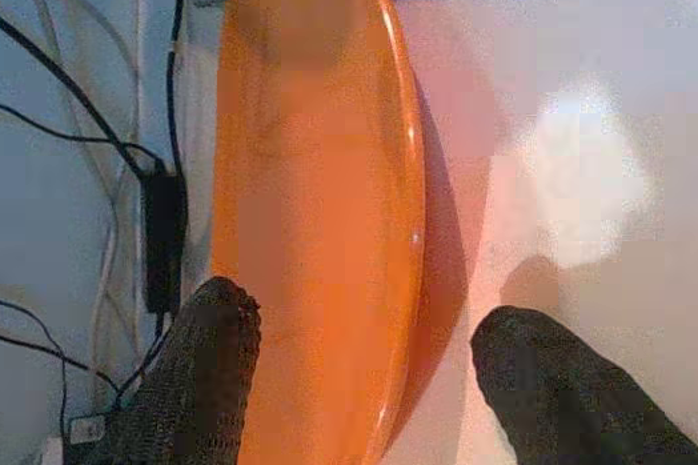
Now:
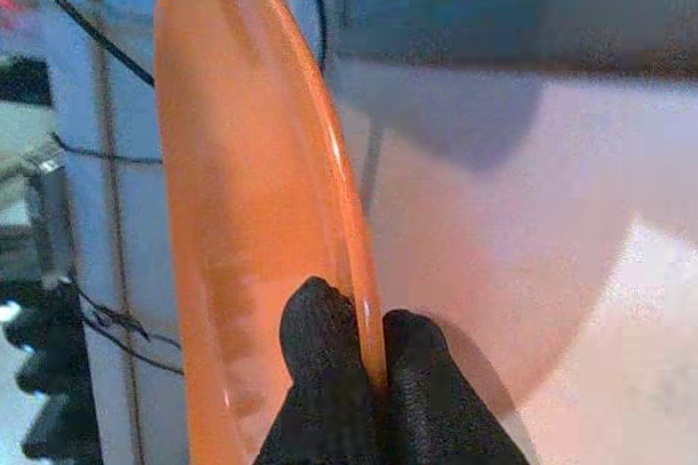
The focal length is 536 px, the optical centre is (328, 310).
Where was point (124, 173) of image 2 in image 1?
out of view
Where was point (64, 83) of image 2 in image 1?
out of view
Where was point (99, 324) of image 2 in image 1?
out of view
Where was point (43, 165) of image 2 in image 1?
out of view
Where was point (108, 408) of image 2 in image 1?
out of view
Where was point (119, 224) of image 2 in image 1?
out of view
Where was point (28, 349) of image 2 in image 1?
out of view
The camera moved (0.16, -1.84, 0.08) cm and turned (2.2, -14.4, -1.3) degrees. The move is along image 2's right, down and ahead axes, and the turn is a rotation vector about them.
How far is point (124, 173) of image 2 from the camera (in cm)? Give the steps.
Match in image 1: out of view, so can't triangulate
Estimated depth: about 50.9 cm
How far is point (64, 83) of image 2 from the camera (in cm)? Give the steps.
Match in image 1: out of view, so can't triangulate
Estimated depth: about 46.0 cm
